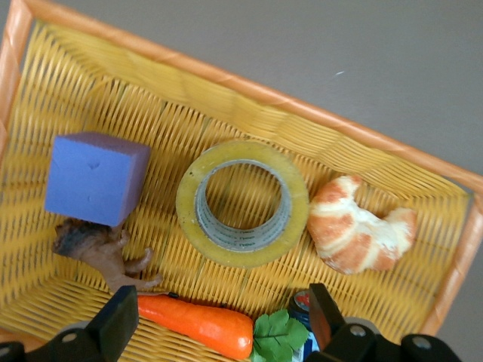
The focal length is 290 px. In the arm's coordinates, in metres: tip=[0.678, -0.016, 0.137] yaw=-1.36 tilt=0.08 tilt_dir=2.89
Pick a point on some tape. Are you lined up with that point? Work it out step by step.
Tape: pixel (243, 204)
Spot straight below the gripper: (235, 216)
Offset right in the picture ≈ 0.008 m
Offset up in the picture ≈ 0.012 m
Picture right, in the arm's axes = (cos(yaw), sin(yaw)) = (cos(-1.36), sin(-1.36)) = (0.209, -0.978)
Picture up, in the arm's axes = (-sin(yaw), cos(yaw)) = (0.978, 0.209)
Move = offset right × picture right + offset up × picture up = 0.008 × (0.209, -0.978) + 0.012 × (0.978, 0.209) = (0.013, -0.005) m
New position = tip + move = (0.678, -0.016) + (0.013, -0.005) = (0.691, -0.021) m
Length of the move = √(0.013² + (-0.005)²) = 0.014 m
Lined up (within 0.02 m)? 0.014 < 0.02, so yes
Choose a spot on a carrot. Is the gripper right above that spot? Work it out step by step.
Carrot: pixel (197, 322)
Spot straight below the gripper: (235, 216)
Offset right in the picture ≈ -0.039 m
Offset up in the picture ≈ -0.101 m
Picture right, in the arm's axes = (cos(yaw), sin(yaw)) = (cos(-1.36), sin(-1.36)) = (0.209, -0.978)
Picture up, in the arm's axes = (-sin(yaw), cos(yaw)) = (0.978, 0.209)
Move = offset right × picture right + offset up × picture up = -0.039 × (0.209, -0.978) + (-0.101) × (0.978, 0.209) = (-0.107, 0.017) m
New position = tip + move = (0.678, -0.016) + (-0.107, 0.017) = (0.571, 0.001) m
Length of the move = √((-0.107)² + 0.017²) = 0.108 m
Lined up (within 0.02 m)? 0.108 ≥ 0.02, so no
